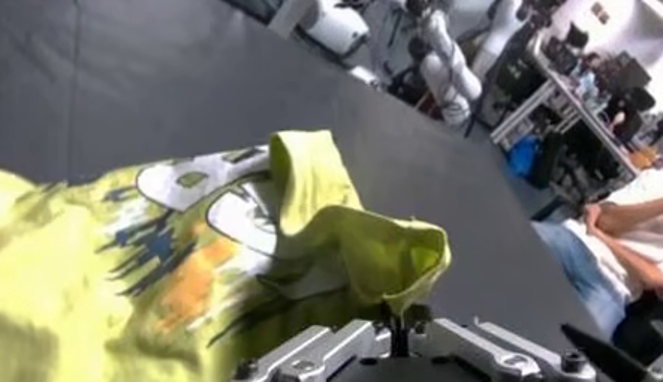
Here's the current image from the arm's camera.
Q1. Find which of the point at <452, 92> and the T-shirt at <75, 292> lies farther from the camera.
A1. The point at <452, 92>

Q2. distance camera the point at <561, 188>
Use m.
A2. 3.926 m

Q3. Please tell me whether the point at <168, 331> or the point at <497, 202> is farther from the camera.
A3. The point at <497, 202>

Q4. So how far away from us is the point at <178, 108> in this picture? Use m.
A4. 0.391 m

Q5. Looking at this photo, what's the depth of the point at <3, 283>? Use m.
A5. 0.212 m

